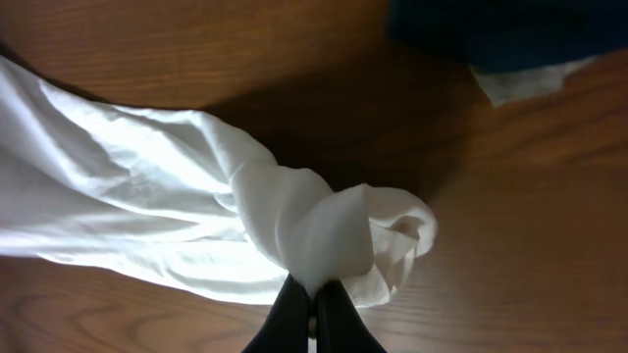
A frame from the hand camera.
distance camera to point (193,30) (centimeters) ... 28.4
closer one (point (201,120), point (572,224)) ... point (572,224)
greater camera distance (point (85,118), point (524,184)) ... point (85,118)
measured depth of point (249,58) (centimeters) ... 27.6
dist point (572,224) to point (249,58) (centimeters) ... 28.7
